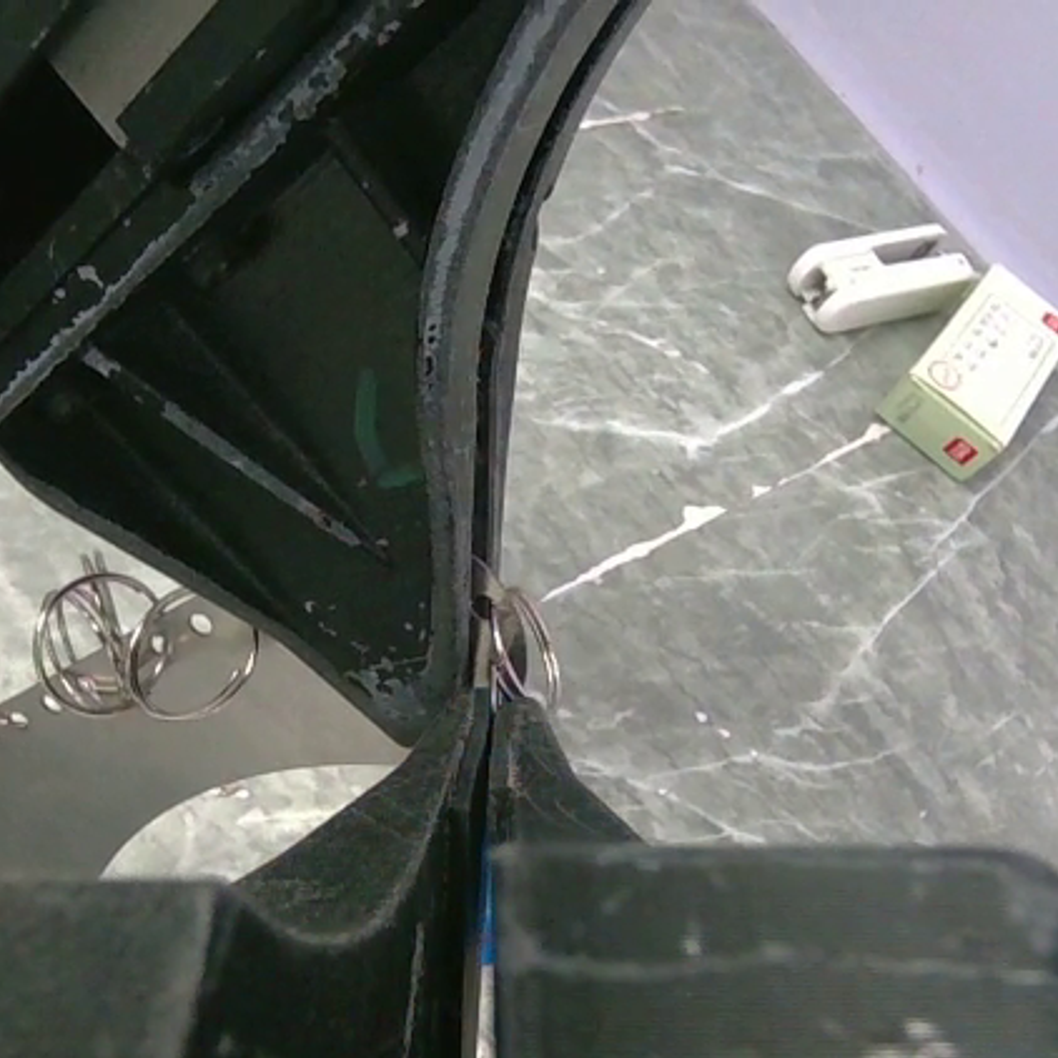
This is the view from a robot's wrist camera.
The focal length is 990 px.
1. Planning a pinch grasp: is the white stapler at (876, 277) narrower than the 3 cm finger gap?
no
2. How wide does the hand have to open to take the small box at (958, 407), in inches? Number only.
2.1
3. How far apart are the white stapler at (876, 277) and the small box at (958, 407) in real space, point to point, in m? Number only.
0.084
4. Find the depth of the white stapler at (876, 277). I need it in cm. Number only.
48.8
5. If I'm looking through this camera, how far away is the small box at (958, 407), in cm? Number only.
45.3
